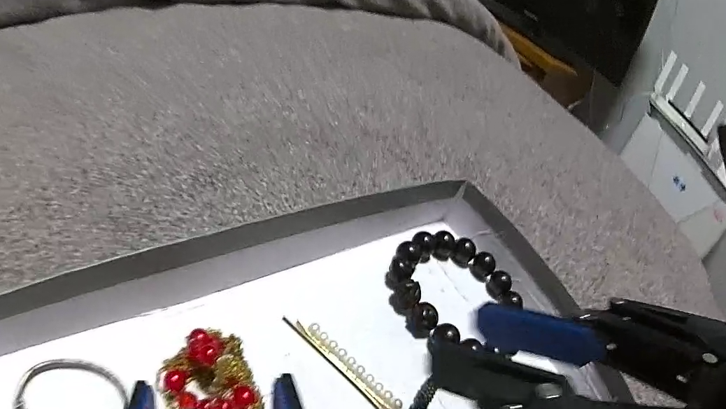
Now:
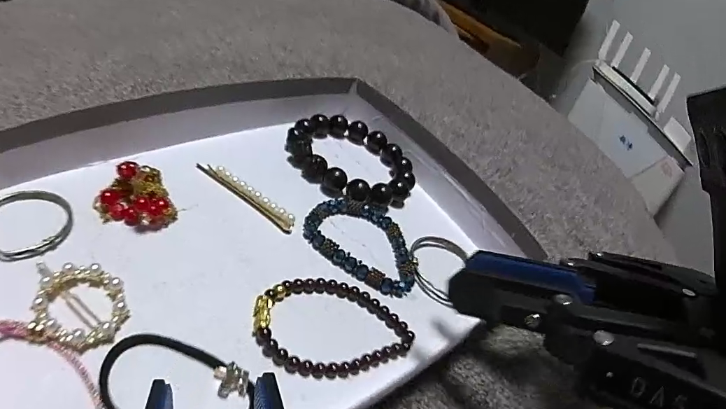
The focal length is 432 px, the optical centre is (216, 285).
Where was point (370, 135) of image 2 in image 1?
[477, 257]
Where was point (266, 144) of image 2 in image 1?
[363, 277]
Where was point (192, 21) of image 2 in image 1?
[255, 64]
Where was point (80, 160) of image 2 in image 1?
[133, 309]
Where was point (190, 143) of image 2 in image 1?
[272, 277]
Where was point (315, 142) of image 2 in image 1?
[419, 270]
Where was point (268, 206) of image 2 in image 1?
[369, 383]
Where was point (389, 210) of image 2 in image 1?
hidden
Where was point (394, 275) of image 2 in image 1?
out of view
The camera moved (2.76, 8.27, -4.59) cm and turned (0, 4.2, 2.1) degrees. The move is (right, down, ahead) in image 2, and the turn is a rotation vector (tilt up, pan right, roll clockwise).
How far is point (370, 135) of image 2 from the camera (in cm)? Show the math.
Match in image 1: (477, 257)
Lens distortion: too large to triangulate
Depth: about 27.4 cm
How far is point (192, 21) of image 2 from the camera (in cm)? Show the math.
Match in image 1: (255, 64)
Lens distortion: too large to triangulate
Depth: about 40.1 cm
